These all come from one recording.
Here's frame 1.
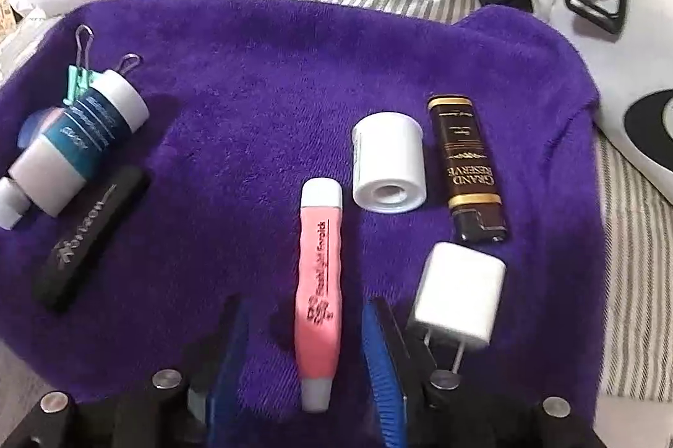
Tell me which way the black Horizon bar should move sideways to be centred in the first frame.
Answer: Right
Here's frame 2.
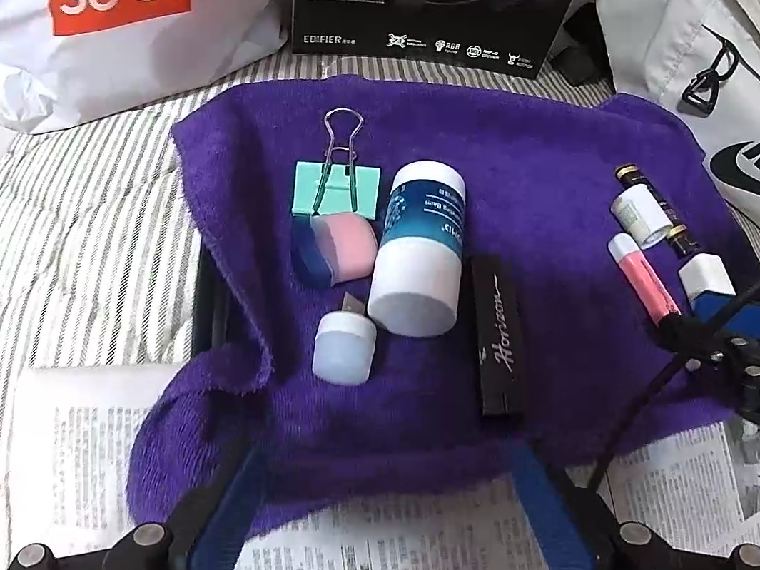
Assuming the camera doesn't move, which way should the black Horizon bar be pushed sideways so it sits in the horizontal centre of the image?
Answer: Left
